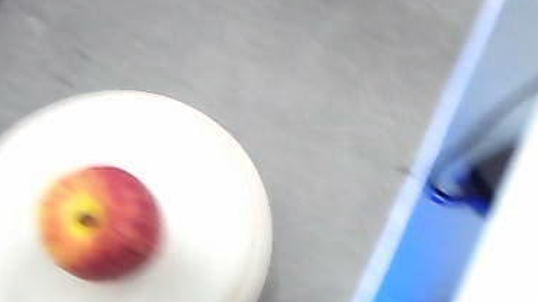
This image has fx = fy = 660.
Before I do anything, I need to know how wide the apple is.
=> 6.7 centimeters.
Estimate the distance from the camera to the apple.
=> 36.3 centimeters.
